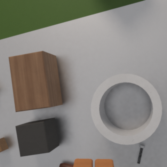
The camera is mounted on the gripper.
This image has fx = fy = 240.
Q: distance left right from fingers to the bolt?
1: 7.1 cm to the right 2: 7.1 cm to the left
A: 1
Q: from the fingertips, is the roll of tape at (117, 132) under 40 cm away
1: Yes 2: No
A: 1
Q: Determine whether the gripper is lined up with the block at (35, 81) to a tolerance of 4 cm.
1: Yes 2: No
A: 2
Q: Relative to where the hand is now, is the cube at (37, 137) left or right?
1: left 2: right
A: 1
